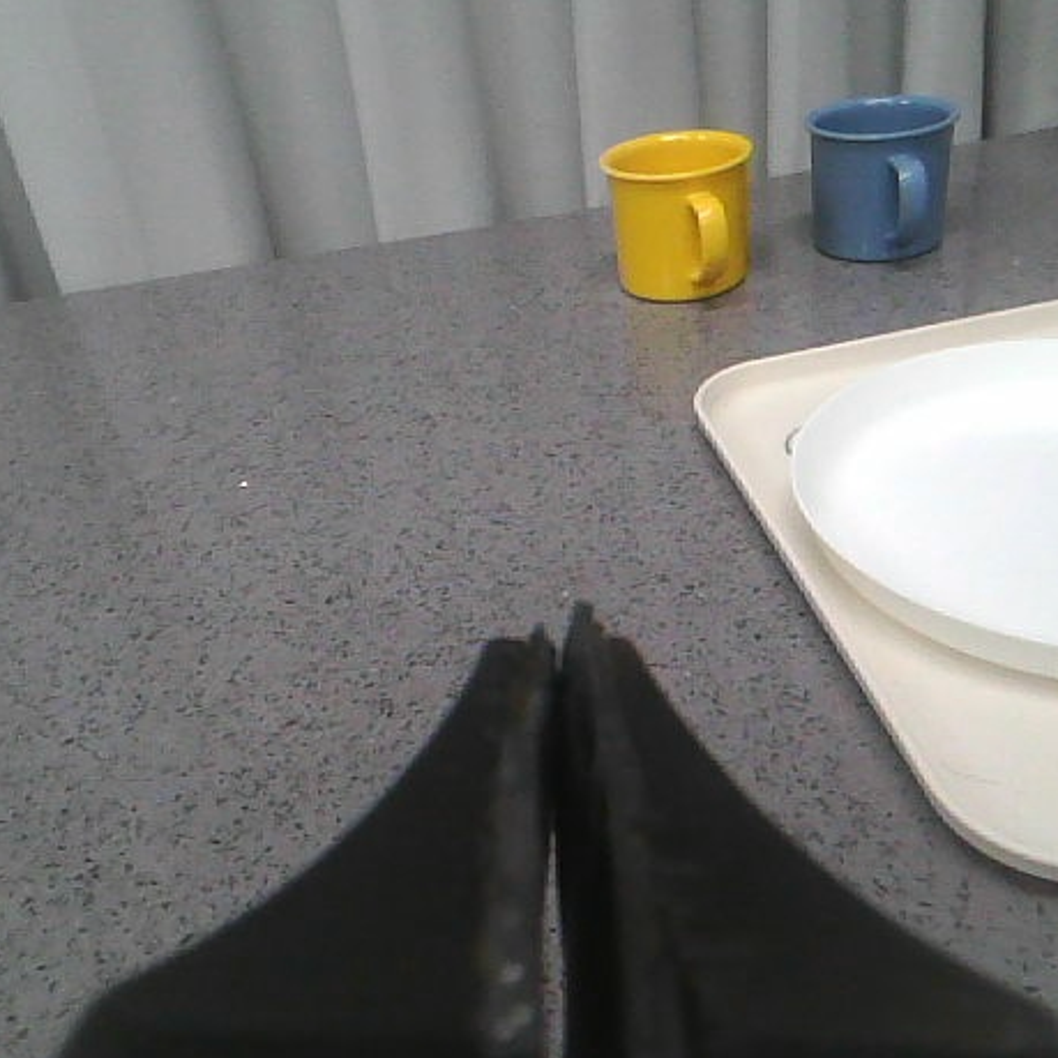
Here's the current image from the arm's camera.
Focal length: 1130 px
Q1. From the camera's angle, does the blue mug at (881, 146) head right if it's pushed away from the yellow mug at (678, 180)?
A1. Yes

Q2. From the camera, which is not to the left of the other, the blue mug at (881, 146) or the yellow mug at (678, 180)?
A2. The blue mug

